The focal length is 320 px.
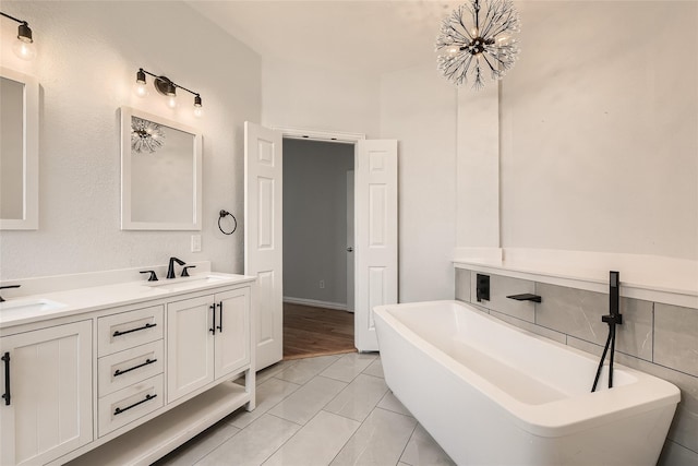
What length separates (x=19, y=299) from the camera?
145 centimetres

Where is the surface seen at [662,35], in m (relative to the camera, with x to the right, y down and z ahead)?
(1.75, -1.10, 1.78)

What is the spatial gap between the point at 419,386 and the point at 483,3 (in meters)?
2.55

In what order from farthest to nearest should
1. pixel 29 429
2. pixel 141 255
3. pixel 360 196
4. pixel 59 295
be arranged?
pixel 360 196 → pixel 141 255 → pixel 59 295 → pixel 29 429

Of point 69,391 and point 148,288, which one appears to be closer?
point 69,391

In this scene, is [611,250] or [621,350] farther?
[611,250]

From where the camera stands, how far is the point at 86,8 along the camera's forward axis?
1.75m

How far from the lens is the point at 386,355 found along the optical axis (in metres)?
2.18

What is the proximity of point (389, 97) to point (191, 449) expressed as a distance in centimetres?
334

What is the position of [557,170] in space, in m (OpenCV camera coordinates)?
(1.55, -0.46, 2.37)

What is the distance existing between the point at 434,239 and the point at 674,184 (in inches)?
67.7

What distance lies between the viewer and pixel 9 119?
1467 millimetres

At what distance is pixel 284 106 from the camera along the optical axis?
3098mm

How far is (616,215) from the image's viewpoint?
6.59 ft

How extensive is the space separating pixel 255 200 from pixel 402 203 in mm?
1477

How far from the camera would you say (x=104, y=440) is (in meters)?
1.40

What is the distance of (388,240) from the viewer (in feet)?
10.6

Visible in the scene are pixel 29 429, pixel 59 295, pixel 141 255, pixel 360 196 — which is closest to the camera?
pixel 29 429

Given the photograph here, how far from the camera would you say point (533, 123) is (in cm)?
256

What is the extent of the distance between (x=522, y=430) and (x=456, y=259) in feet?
6.44

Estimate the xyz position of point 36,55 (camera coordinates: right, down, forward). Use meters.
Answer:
(-1.52, -0.87, 1.56)

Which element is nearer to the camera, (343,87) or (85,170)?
(85,170)

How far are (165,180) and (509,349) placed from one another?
2.58 meters
